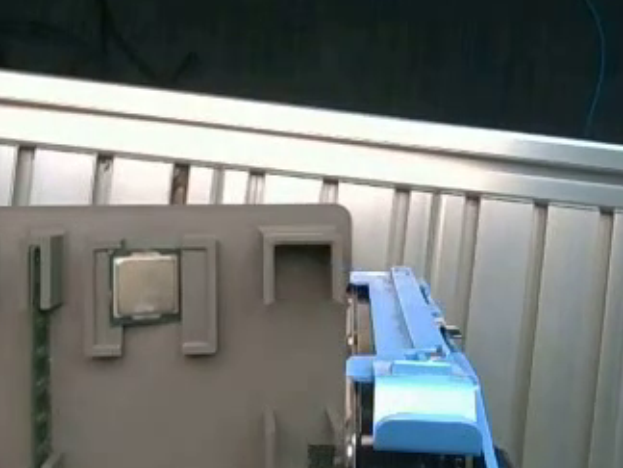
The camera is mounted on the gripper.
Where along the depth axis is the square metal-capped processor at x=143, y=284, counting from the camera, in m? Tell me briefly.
About 0.393 metres.
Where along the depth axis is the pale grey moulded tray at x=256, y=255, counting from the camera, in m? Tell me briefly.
About 0.403 metres.
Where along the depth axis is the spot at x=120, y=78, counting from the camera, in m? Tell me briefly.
About 1.225 metres.
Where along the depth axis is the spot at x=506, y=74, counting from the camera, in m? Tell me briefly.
About 1.257 metres.
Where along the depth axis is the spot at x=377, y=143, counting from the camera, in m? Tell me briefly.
About 0.416 metres.
